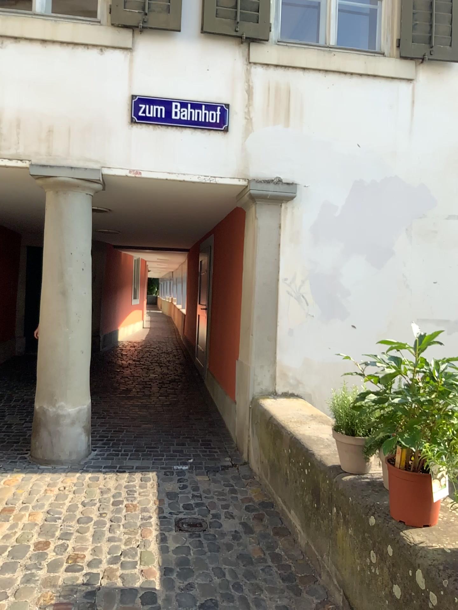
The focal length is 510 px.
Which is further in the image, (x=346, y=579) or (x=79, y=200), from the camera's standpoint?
(x=79, y=200)

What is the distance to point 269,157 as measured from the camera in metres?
4.09

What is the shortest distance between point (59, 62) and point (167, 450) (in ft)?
10.4

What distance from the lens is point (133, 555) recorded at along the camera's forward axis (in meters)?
2.65

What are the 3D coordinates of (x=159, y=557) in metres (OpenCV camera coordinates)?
(-0.36, 1.32, 2.64)

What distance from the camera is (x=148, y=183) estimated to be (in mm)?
4141

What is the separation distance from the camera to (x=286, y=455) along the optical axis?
10.3 ft

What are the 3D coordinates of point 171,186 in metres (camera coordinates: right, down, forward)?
(-0.48, -0.97, 4.19)

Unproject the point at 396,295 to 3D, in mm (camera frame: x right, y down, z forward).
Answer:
(1396, -65, 4289)

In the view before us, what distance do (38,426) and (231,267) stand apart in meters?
2.25

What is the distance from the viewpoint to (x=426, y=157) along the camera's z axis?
14.1 feet

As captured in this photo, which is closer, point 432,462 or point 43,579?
point 432,462

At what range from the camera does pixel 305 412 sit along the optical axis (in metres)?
3.59

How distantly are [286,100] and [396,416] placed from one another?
2979 mm

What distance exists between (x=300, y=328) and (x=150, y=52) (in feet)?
8.05

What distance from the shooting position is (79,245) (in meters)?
3.88

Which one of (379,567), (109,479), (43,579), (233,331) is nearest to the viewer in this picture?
(379,567)

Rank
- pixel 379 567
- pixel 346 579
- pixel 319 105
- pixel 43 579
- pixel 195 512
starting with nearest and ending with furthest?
pixel 379 567, pixel 346 579, pixel 43 579, pixel 195 512, pixel 319 105

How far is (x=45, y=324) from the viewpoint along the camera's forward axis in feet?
12.7

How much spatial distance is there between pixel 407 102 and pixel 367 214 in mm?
1011

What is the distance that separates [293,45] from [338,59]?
39cm

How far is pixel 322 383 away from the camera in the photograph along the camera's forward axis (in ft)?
13.6

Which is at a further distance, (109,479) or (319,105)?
(319,105)
